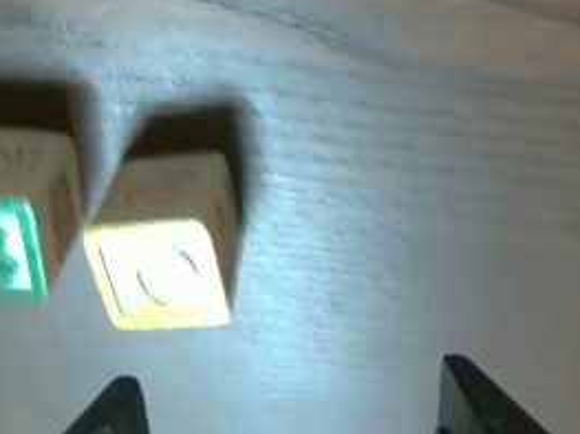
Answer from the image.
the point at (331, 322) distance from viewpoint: 21 centimeters
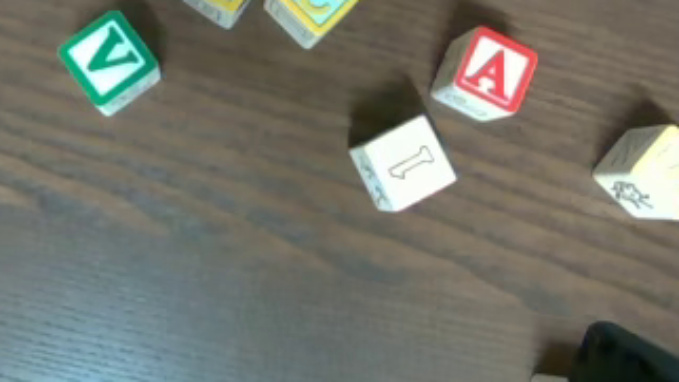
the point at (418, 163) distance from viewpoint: 29 centimeters
